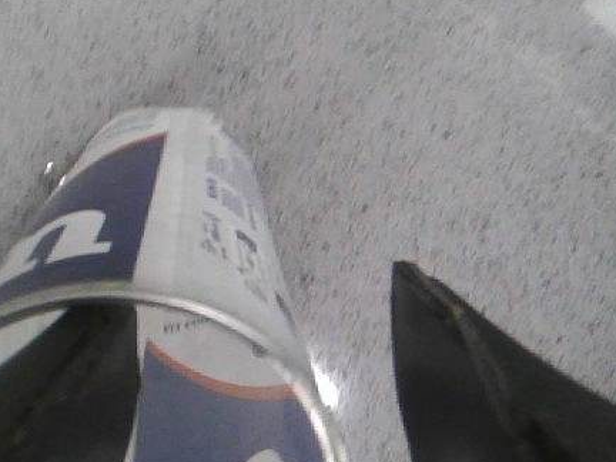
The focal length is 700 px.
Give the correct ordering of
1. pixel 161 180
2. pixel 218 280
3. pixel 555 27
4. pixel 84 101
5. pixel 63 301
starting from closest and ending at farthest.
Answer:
pixel 63 301 → pixel 218 280 → pixel 161 180 → pixel 84 101 → pixel 555 27

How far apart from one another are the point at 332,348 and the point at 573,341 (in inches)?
4.60

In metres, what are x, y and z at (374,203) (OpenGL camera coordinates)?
(0.032, 0.013, -0.337)

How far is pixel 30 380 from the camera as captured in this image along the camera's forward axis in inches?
3.13

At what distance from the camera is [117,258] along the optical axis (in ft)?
0.376

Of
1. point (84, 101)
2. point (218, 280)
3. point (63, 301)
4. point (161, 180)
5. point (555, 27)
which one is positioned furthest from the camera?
point (555, 27)

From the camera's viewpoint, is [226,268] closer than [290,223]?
Yes

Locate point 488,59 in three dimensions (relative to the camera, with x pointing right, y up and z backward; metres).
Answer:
(0.093, 0.089, -0.362)

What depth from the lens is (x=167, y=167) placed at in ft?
0.562

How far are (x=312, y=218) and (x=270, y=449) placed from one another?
0.186 m

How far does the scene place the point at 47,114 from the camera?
0.311 m

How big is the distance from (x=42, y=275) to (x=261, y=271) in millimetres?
50

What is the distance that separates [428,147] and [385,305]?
0.081m

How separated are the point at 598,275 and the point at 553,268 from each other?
2.3 cm

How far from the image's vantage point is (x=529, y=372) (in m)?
0.089

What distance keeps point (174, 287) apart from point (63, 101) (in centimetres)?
23.3

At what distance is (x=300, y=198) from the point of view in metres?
0.330

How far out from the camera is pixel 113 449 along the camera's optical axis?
101 millimetres

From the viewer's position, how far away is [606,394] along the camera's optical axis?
0.348 metres

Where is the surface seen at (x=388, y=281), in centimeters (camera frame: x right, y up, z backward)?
(3.7, -2.3, -33.3)

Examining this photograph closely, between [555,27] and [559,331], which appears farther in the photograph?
[555,27]

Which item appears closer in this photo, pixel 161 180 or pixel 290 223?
pixel 161 180

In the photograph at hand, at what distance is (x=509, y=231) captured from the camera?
0.350 m
